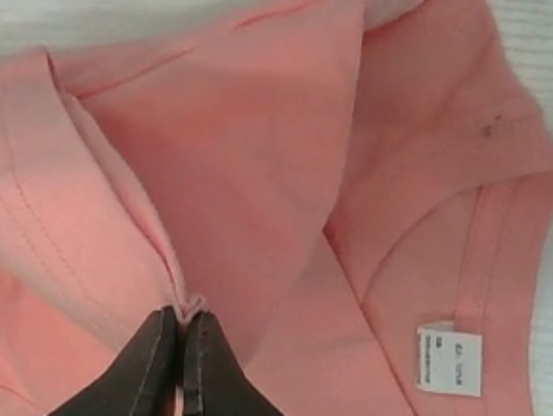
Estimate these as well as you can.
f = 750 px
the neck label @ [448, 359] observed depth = 0.28 metres.
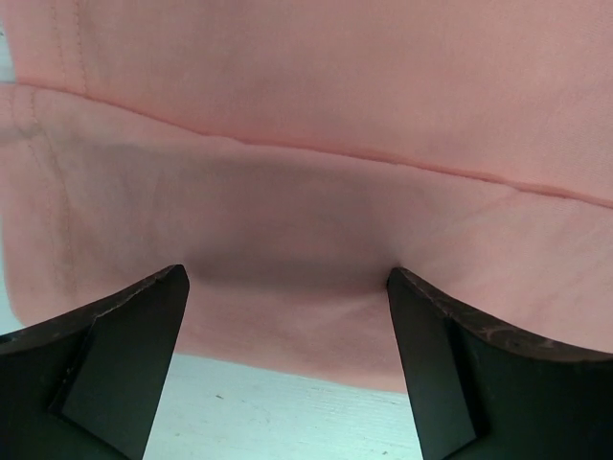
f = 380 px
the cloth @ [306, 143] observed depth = 0.13 metres.
